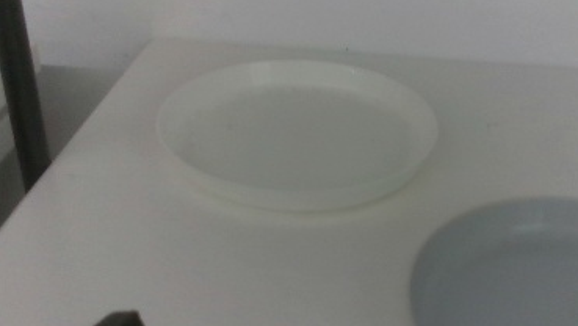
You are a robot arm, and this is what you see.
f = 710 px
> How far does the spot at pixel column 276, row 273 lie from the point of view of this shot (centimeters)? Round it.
Estimated at 36 centimeters.
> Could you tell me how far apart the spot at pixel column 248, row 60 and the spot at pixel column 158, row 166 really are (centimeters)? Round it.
It's about 18 centimeters.
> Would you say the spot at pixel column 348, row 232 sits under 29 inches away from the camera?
Yes.
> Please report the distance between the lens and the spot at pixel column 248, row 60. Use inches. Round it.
The depth is 24 inches.
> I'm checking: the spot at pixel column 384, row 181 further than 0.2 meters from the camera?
Yes.
